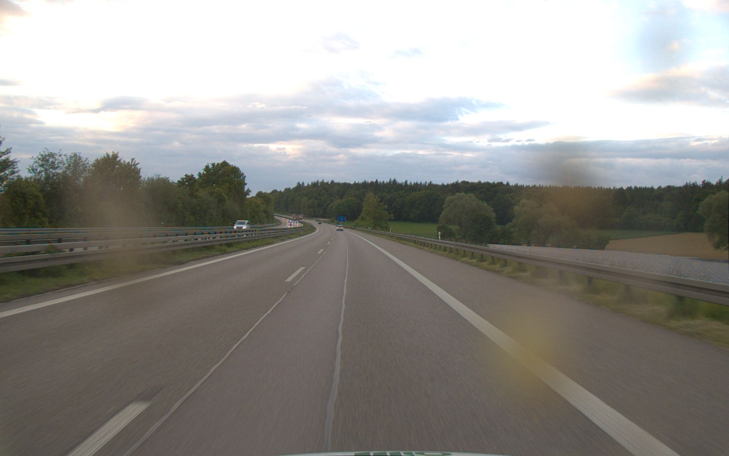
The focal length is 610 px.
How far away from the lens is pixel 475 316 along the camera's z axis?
10388 millimetres

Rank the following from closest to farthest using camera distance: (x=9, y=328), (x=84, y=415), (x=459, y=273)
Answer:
(x=84, y=415), (x=9, y=328), (x=459, y=273)

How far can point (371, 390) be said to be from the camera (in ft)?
18.9

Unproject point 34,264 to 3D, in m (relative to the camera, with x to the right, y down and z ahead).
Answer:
(-7.90, 0.89, 14.40)

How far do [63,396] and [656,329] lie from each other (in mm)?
8064

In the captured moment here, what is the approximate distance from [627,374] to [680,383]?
51cm

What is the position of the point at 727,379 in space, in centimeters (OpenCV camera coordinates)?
(364, 150, 625)

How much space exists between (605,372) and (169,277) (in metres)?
13.2

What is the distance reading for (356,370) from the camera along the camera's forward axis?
21.1 feet

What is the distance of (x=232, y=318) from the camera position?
984cm

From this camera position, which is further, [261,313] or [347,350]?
[261,313]

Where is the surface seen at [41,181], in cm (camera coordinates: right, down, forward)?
(-2890, -362, 5394)

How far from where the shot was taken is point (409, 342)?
26.5ft

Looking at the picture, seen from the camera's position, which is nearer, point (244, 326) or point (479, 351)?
point (479, 351)

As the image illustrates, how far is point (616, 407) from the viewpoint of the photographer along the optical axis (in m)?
5.21

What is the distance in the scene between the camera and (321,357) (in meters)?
6.99

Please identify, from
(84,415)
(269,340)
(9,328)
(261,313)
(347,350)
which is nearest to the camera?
(84,415)

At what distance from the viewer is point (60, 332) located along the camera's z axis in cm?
838

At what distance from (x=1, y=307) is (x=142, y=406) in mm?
7351

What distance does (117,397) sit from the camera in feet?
17.5

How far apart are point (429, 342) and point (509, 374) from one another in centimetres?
186

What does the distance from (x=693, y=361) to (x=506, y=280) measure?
34.5ft

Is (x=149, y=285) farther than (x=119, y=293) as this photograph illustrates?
Yes
